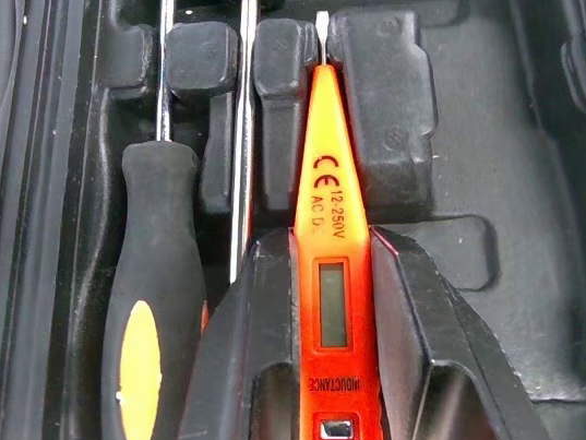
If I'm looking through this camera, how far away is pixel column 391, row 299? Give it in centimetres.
7.6 cm
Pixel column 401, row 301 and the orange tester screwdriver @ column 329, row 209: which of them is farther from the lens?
the orange tester screwdriver @ column 329, row 209
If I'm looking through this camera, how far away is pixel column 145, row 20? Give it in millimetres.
123 mm
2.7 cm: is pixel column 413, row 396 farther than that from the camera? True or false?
true
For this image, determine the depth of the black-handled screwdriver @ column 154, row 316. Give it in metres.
0.095 m
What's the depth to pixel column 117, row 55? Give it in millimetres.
115 mm
